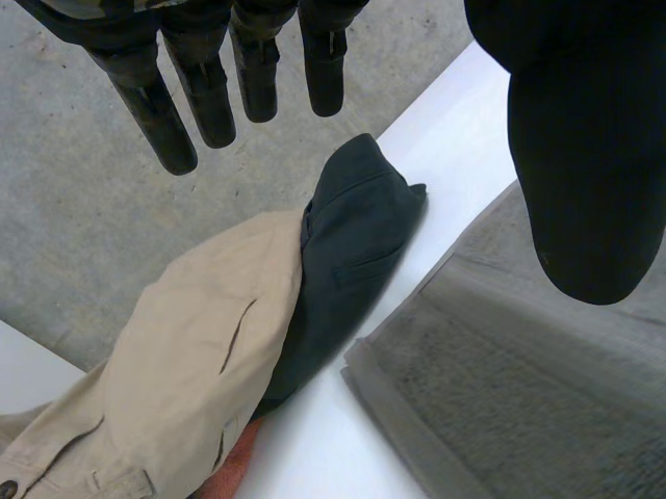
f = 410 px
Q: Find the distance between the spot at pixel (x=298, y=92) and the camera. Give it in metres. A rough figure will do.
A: 0.63
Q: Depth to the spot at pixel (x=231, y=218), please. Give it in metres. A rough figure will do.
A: 0.65
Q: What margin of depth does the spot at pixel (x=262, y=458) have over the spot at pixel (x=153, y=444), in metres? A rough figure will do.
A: 0.07
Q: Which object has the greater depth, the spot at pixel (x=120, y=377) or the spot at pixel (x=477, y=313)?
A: spot at pixel (x=120, y=377)
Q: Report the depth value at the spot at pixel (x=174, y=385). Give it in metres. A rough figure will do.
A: 0.29
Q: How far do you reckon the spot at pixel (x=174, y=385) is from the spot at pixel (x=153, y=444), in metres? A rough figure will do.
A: 0.09
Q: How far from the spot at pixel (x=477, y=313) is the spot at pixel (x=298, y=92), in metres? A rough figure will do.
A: 0.51
